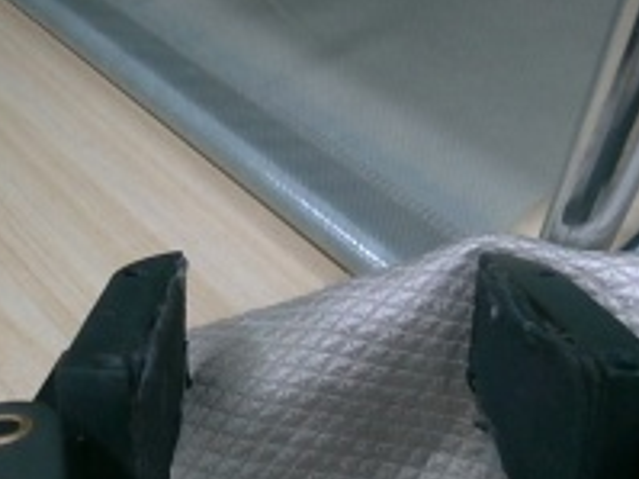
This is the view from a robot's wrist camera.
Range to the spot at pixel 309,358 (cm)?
9.4 centimeters
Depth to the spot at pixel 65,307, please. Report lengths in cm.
16.0 centimeters
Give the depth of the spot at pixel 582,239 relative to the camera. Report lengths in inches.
3.8 inches
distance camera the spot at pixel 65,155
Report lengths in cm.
19.3 centimeters
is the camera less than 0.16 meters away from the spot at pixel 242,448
Yes
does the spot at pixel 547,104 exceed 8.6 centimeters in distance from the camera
Yes
